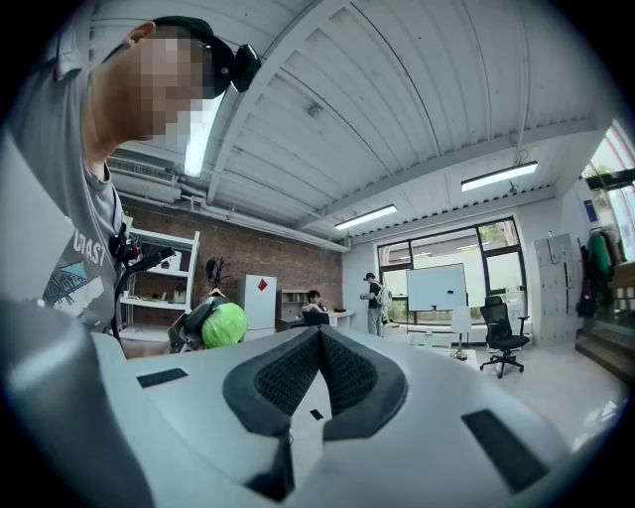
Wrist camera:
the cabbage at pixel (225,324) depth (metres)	0.226
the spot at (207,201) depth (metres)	2.228
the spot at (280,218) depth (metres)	3.398
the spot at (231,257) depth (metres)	2.599
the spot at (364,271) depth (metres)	4.320
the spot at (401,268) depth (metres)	3.772
